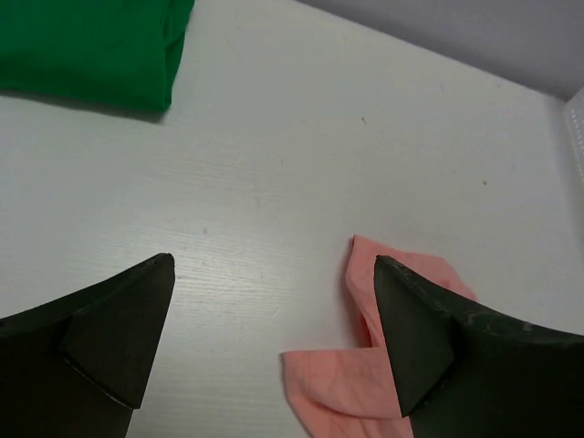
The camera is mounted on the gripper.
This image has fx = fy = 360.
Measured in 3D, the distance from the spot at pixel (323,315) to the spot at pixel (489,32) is fifty-one centimetres.
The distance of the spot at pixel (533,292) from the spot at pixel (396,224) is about twenty-three centimetres.
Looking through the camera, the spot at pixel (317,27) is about forty-nine centimetres away.
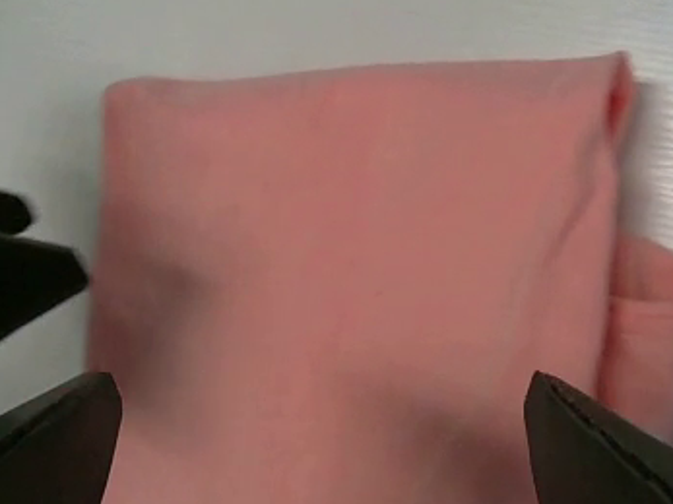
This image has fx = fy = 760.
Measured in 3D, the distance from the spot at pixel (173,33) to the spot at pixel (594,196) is twenty-two centimetres.
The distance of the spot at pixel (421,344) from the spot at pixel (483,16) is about twelve centimetres.
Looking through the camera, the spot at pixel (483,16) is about twenty-eight centimetres away.
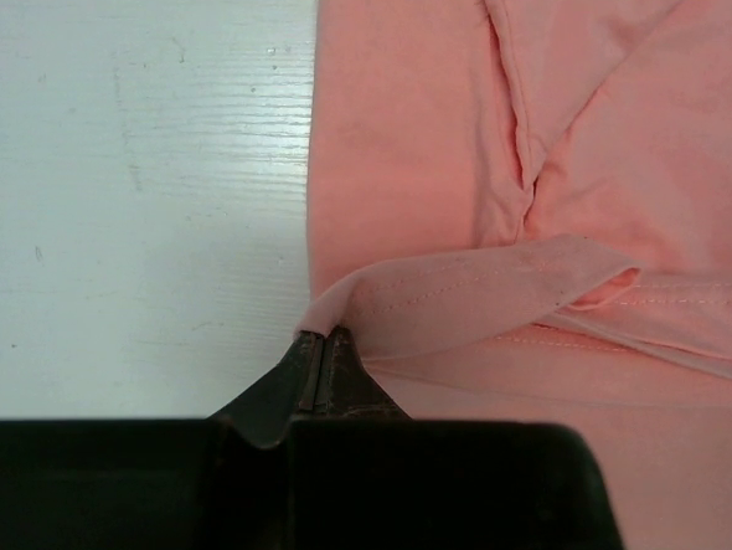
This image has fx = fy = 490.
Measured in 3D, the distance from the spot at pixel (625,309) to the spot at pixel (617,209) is five centimetres.
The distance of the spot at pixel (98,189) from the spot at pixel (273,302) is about ten centimetres.
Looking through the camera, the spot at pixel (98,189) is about twenty-three centimetres away.
